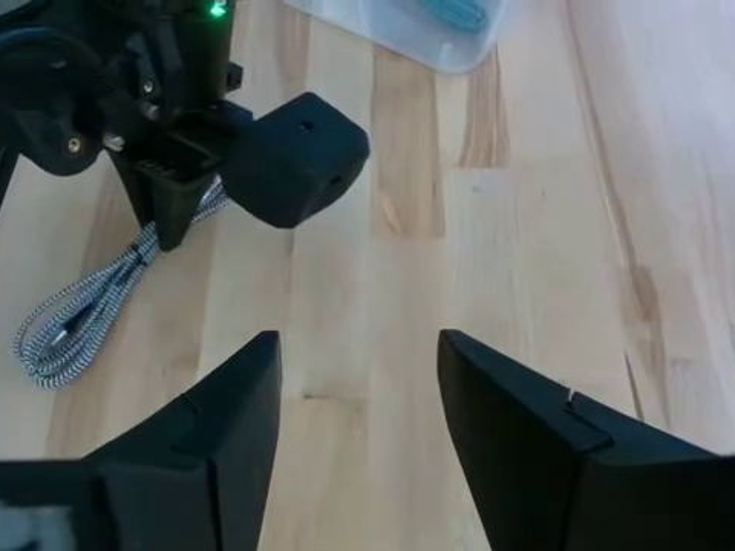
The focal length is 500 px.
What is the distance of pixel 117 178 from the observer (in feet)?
1.00

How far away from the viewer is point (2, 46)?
0.15 meters

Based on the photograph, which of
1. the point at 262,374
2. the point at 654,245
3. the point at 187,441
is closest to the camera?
the point at 187,441

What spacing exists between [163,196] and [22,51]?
0.299ft

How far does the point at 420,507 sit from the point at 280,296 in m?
0.13

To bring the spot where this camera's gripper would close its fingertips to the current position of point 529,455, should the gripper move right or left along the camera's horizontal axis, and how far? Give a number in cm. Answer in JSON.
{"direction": "right", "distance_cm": 2.4}

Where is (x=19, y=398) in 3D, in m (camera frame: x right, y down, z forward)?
(-0.185, 0.066, 0.248)

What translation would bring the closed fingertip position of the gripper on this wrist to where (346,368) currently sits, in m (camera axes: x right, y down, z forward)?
(-0.012, 0.030, 0.152)

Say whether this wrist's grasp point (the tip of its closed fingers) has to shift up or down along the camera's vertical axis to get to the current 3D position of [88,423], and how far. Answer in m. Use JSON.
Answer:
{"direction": "down", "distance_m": 0.058}

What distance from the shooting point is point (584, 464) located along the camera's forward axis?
6.5cm

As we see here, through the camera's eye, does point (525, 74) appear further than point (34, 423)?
Yes

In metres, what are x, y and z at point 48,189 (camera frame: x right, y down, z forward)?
(-0.204, -0.055, 0.300)

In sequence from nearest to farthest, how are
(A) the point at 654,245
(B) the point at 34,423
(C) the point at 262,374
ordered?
(C) the point at 262,374, (B) the point at 34,423, (A) the point at 654,245

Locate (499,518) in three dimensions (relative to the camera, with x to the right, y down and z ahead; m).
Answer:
(0.023, 0.042, 0.088)

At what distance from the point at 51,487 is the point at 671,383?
0.959 feet

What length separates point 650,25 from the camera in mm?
363

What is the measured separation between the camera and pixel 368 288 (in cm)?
28.0

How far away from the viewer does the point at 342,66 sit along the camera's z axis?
344 mm

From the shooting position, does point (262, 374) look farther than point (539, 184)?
No

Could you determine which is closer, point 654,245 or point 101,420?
point 101,420

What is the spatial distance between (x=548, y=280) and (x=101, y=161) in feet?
0.93

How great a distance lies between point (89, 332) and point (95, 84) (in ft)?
0.46

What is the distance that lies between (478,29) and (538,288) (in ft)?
0.62

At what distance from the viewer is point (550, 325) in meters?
0.27

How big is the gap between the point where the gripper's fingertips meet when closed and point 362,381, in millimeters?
153

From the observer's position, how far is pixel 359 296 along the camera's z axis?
277 millimetres

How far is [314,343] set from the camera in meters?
0.27
